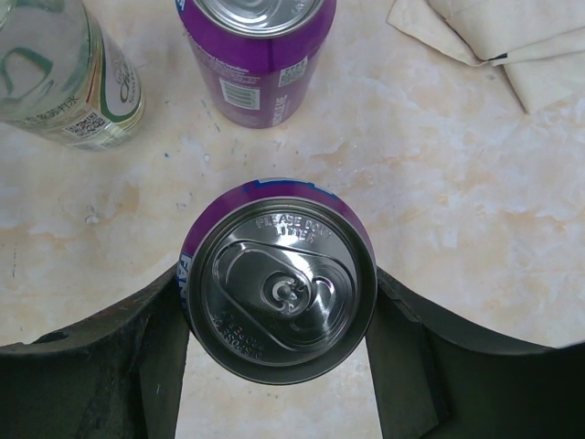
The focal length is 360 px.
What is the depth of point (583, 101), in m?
0.263
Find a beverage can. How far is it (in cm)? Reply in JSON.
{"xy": [277, 264], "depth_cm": 9.7}
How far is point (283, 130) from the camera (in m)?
0.243
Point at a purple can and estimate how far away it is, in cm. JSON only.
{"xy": [257, 48], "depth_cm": 13.3}
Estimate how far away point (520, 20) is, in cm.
22.4
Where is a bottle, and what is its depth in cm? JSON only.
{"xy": [71, 91], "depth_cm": 14.6}
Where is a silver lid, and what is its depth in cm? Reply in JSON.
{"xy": [260, 18], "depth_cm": 12.9}
